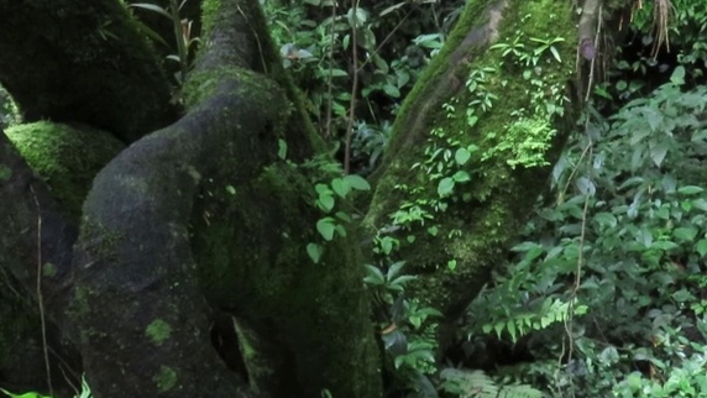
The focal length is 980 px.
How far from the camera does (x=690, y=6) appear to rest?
15.9ft

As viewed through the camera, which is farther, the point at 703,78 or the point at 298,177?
the point at 703,78

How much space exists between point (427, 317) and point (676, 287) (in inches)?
46.5

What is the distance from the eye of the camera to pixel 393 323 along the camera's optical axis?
3049 millimetres

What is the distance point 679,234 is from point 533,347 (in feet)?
2.74

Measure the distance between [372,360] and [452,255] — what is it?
66 centimetres

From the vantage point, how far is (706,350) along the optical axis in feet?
11.1

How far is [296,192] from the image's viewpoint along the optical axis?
2.43 metres

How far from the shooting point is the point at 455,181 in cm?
337

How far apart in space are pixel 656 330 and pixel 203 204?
7.17 ft

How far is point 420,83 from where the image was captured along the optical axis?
3757 mm

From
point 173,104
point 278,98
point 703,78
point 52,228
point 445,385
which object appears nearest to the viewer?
point 52,228

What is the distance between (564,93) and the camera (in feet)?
11.2

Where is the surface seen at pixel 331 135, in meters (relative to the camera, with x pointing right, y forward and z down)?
(-0.09, 4.14, -0.27)

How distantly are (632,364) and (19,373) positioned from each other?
2.12 metres

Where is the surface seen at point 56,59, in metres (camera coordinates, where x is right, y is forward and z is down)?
(-0.70, 2.30, -0.33)

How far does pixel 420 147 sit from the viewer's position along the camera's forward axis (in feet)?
11.5

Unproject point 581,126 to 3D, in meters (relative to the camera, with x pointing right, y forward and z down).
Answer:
(1.04, 4.41, -0.33)

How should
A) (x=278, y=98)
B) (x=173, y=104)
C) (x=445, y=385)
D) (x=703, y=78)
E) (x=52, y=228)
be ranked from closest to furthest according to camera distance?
1. (x=52, y=228)
2. (x=278, y=98)
3. (x=173, y=104)
4. (x=445, y=385)
5. (x=703, y=78)

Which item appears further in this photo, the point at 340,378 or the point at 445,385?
the point at 445,385

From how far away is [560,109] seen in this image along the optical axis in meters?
3.41

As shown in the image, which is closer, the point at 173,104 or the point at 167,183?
the point at 167,183

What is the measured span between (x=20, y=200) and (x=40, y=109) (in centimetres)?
94
